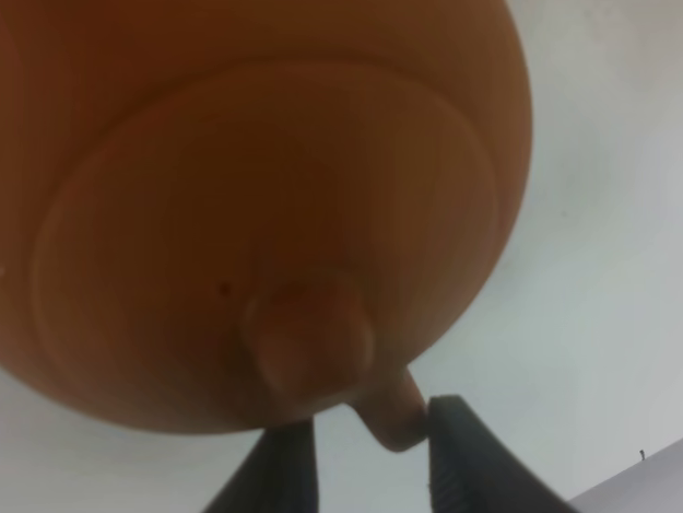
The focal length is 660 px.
depth difference (the surface at 542,430 farther than the surface at 622,190) = 0.078m
the surface at 604,340 z-depth = 0.267m
the surface at 580,376 depth from viewpoint = 0.277m
Euclidean distance the surface at 604,340 to the surface at 622,190 = 0.077m
the surface at 619,362 z distance from camera = 0.280m
